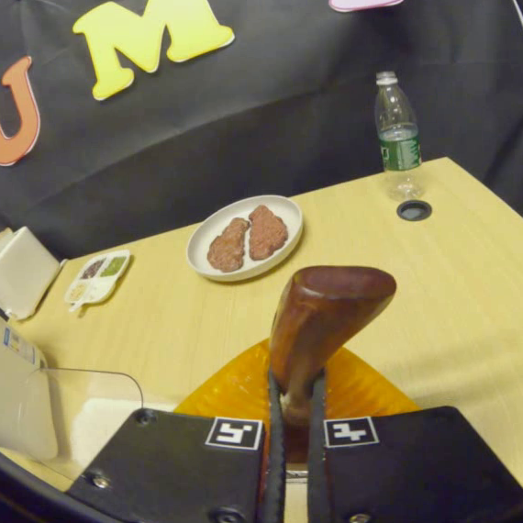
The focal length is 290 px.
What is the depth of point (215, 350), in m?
0.300
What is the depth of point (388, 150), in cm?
39.9
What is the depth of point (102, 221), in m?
0.654
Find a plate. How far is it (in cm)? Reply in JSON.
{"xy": [284, 207], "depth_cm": 49.5}
